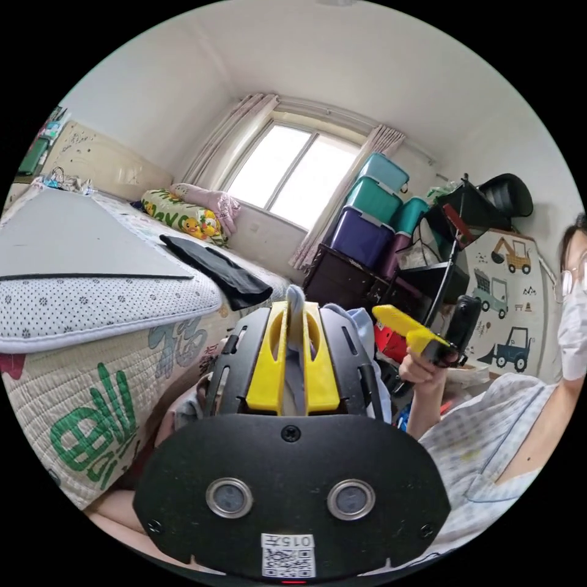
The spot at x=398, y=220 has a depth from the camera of 1.44 meters.
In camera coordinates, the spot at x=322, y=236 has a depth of 1.97 meters.
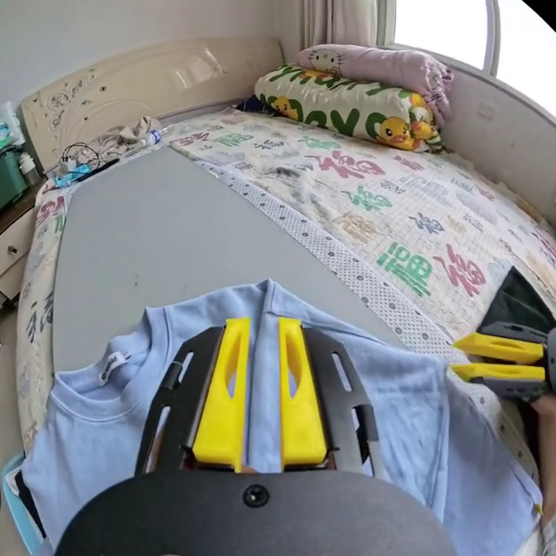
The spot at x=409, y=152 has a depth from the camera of 1.16 meters.
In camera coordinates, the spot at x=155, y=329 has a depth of 0.36 meters.
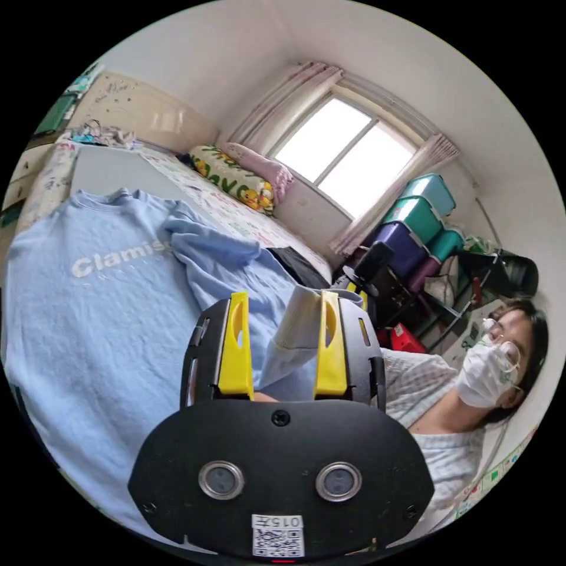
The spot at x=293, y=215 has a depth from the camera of 2.42 meters.
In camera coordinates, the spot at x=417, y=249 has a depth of 1.44 meters.
